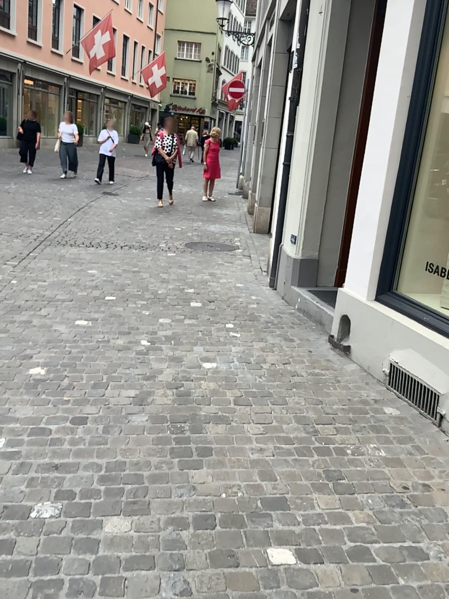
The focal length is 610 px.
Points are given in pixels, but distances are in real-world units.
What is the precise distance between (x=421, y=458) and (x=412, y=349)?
2.46ft

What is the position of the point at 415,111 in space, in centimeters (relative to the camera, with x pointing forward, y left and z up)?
(363, -115, 113)

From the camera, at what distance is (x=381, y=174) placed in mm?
3732

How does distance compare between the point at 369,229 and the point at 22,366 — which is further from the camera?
the point at 369,229

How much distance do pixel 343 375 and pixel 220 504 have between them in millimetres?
1629

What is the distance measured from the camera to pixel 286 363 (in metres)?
3.89

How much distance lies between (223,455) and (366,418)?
872 mm

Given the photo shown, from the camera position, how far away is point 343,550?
2.12 m

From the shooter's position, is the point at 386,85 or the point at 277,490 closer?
the point at 277,490

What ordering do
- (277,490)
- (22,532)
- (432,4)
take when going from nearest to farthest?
(22,532) → (277,490) → (432,4)

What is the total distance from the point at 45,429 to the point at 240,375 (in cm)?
124

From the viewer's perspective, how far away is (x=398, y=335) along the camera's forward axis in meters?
3.52

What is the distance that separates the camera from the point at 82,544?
6.79 feet

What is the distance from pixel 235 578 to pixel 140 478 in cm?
68

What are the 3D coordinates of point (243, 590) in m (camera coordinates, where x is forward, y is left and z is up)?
(1.90, -0.06, -0.90)

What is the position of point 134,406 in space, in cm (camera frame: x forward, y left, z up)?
(315, 46, -55)

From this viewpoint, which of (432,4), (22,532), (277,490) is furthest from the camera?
(432,4)

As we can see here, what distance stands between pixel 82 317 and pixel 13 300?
2.22 ft

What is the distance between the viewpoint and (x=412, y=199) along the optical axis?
3.80 metres

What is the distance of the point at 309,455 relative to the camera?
2.76 m

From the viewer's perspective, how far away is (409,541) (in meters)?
2.19

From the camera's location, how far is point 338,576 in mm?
1988
